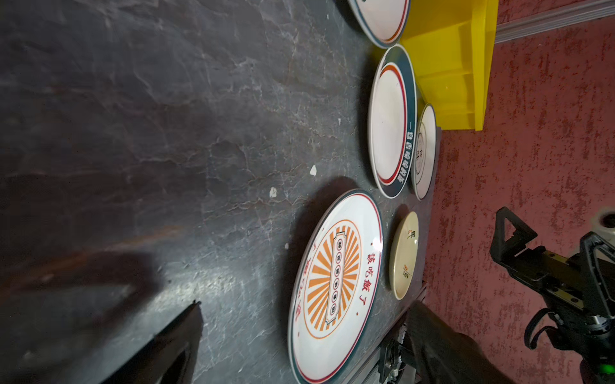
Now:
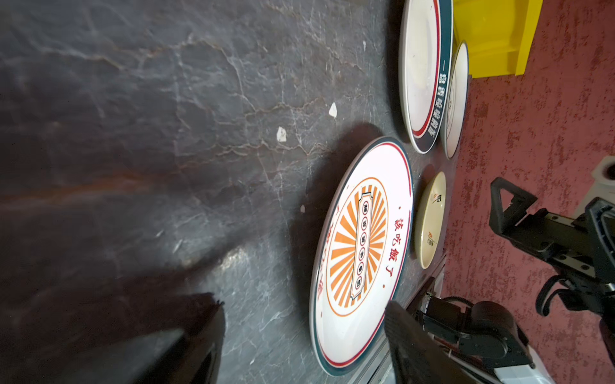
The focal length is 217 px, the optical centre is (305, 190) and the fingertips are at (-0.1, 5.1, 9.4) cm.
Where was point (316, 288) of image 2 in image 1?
[294, 311]
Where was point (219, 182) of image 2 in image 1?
[227, 229]
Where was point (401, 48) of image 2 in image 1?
[369, 118]
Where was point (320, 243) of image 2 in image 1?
[298, 274]
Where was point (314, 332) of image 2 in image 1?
[291, 349]
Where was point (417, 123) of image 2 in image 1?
[386, 173]
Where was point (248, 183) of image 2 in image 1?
[247, 228]
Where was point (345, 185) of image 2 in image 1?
[321, 227]
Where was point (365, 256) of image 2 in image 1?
[340, 286]
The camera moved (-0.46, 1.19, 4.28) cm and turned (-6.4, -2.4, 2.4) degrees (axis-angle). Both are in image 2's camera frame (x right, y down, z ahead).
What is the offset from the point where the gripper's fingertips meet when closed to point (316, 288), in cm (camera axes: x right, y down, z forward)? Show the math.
In image 1: (294, 311)
Lens distortion: small
Corrected for the turn = (294, 311) rotated by (6.4, 2.4, -2.4) degrees = (308, 281)
Shift in x = 308 − 316 = -8 px, too small to triangulate
Depth by eye ≈ 11.8 cm
Right of the camera ≈ 0.6 cm
Down from the camera ≈ 5.0 cm
From the fingertips = (right, down, depth) − fingertips = (0.6, 5.0, 11.8) − (-0.1, 5.1, 9.4) = (0.7, -0.1, 2.4) cm
Between the fingers? no
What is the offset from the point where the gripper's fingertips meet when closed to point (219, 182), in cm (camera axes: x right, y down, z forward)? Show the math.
In image 1: (227, 229)
Lens distortion: small, but non-square pixels can throw off triangulation
Depth by eye ≈ 9.0 cm
Right of the camera = (x − centre x) × depth / focal length = (219 − 305) × 9.0 / 217 = -3.6 cm
Down from the camera = (y − centre y) × depth / focal length = (182 − 190) × 9.0 / 217 = -0.3 cm
From the fingertips = (right, down, depth) − fingertips = (-3.6, -0.3, 9.0) − (-0.1, 5.1, 9.4) = (-3.5, -5.4, -0.4) cm
Between the fingers? no
